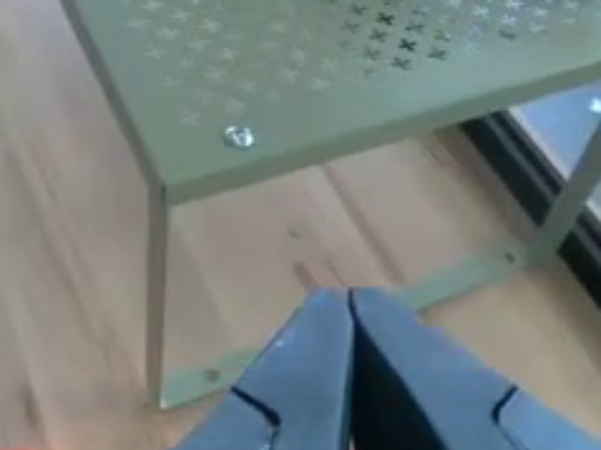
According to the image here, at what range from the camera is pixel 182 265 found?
1.318ft

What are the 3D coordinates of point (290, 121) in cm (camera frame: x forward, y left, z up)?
(26.5, 0.3, 3.4)

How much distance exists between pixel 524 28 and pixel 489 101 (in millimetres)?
41

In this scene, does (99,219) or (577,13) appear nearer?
(577,13)

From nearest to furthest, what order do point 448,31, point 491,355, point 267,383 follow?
point 267,383
point 448,31
point 491,355

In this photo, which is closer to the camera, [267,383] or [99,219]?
[267,383]

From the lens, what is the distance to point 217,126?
0.258 metres

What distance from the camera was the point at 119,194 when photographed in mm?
422

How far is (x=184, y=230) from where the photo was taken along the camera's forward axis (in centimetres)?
41.4

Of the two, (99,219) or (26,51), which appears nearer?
(99,219)

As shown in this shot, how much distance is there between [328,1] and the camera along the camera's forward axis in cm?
30.6

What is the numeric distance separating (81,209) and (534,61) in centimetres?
23.3

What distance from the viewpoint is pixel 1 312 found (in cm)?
37.1

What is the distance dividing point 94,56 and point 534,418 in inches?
9.27

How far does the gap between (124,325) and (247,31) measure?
0.520ft

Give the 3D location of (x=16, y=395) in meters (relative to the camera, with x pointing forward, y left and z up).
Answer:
(0.349, 0.122, -0.073)

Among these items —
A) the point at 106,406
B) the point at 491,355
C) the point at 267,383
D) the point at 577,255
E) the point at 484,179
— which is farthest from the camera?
the point at 484,179

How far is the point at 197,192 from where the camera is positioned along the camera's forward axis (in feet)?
0.822

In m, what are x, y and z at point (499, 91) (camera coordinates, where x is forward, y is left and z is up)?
(0.292, -0.071, 0.048)

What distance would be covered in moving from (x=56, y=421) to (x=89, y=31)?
168mm

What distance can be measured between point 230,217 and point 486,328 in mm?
141

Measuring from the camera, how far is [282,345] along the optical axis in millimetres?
84

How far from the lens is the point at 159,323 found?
0.992 feet
